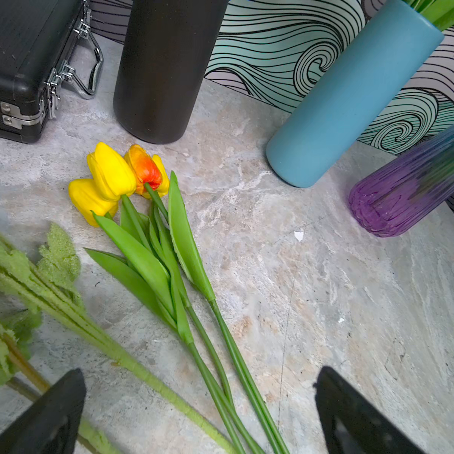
<question>If the yellow bloom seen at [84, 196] were put where the purple vase seen at [435, 175] is and the purple vase seen at [435, 175] where the yellow bloom is, would the purple vase seen at [435, 175] be moving toward the camera?</question>
<answer>Yes.</answer>
<question>Turn the image upside down: which of the blue vase seen at [400, 38] or the yellow bloom would now appear higher?</question>
<answer>The yellow bloom.</answer>
<question>If this photo were printed on clear film and viewed from the front, would the yellow bloom be on the right or left of the blue vase seen at [400, 38]?</question>
<answer>Left.</answer>
<question>Would at least one of these be false in the camera view: 'the yellow bloom is left of the gripper', 'the gripper is right of the yellow bloom'?</question>
<answer>No.</answer>
<question>To approach the purple vase seen at [435, 175] from its side facing toward the gripper, should you come in from the left or right, in the camera's view?</question>
<answer>Left.</answer>
<question>If the camera panned left, would the purple vase seen at [435, 175]'s distance from the centre of the view grow?</question>
<answer>Yes.</answer>
